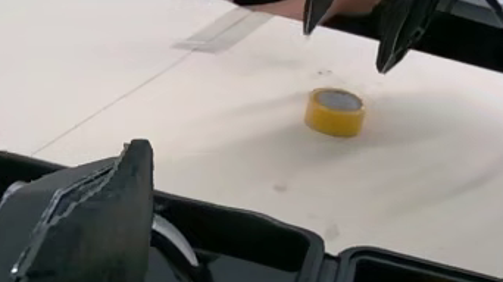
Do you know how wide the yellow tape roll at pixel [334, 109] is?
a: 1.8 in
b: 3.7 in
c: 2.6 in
a: 1.8 in
